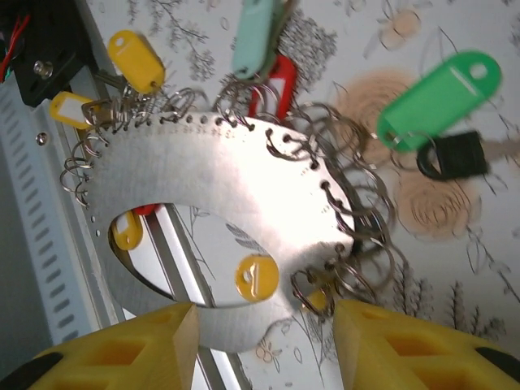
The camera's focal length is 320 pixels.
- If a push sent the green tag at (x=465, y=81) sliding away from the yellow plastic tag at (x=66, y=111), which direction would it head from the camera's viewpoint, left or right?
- right
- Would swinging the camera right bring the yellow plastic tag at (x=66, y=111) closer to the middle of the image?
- no
